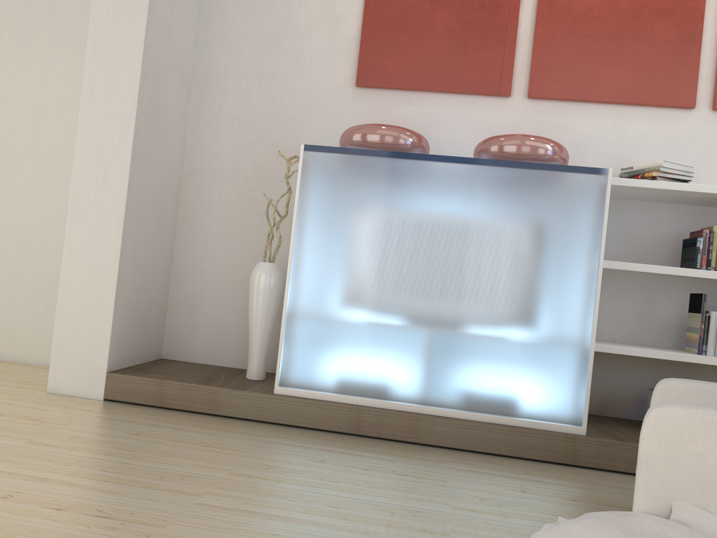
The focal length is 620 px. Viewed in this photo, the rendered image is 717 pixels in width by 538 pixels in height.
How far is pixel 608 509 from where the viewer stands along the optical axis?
8.48 ft

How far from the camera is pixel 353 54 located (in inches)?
163

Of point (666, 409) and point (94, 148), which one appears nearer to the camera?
point (666, 409)

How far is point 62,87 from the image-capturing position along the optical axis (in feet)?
14.5

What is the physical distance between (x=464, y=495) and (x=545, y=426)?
2.85 ft

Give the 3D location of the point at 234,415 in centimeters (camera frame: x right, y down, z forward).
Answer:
(-69, 81, 343)

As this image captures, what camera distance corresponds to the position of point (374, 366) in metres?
3.37

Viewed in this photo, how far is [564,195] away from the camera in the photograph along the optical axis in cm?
327

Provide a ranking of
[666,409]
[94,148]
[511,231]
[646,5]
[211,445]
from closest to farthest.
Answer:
1. [666,409]
2. [211,445]
3. [511,231]
4. [94,148]
5. [646,5]

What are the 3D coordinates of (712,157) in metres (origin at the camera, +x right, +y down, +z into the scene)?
(2.18, -0.68, 3.82)

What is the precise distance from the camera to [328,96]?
414 centimetres

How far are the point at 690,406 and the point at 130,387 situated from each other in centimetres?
283

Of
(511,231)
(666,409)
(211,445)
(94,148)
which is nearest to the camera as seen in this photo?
(666,409)

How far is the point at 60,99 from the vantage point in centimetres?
441

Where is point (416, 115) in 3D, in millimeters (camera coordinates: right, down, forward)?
(383, -1001, 4064)

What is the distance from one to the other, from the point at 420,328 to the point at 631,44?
2254 mm

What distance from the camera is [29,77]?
4447 mm

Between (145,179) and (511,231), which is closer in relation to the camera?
(511,231)

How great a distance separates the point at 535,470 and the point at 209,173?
9.07 ft

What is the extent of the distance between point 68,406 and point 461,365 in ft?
6.93

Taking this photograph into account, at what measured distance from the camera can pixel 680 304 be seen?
3.82 meters

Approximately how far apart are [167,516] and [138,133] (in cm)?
233

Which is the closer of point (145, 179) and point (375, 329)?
point (375, 329)
